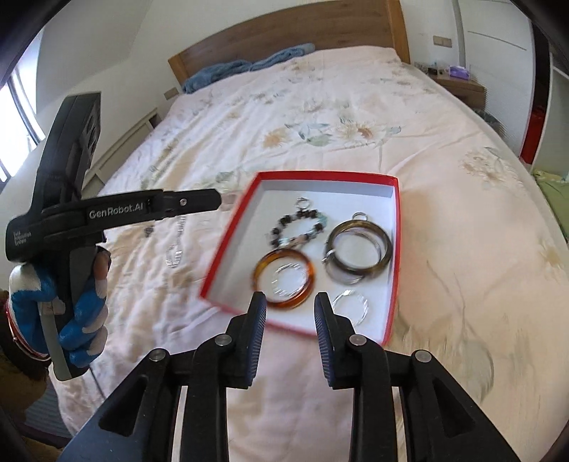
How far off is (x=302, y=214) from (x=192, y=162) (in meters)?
0.403

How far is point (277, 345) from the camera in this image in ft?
0.706

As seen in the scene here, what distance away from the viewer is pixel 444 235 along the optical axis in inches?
8.43

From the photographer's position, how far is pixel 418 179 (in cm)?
27.0

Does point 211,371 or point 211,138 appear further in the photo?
point 211,138

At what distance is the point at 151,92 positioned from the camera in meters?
1.478

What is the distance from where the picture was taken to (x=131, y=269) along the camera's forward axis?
0.367m

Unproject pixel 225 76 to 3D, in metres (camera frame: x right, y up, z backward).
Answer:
(-0.419, 1.084, -1.085)

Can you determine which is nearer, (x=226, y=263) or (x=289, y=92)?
(x=226, y=263)

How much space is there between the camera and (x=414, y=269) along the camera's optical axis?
0.211 meters

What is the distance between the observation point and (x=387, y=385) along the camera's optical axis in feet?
0.175

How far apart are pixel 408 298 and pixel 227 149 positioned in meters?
0.516

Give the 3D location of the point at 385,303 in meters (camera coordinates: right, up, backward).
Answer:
(0.100, -0.064, -0.209)

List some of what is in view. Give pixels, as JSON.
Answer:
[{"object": "thin silver ring", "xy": [350, 303]}, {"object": "silver chain", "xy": [176, 248]}, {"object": "beaded bracelet", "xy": [297, 227]}, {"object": "amber bangle", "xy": [263, 265]}]

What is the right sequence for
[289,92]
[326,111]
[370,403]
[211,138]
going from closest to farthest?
1. [370,403]
2. [326,111]
3. [211,138]
4. [289,92]

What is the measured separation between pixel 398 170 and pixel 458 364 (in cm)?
27.3

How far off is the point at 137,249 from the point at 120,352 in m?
0.232

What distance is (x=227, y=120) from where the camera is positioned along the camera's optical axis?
0.653 meters
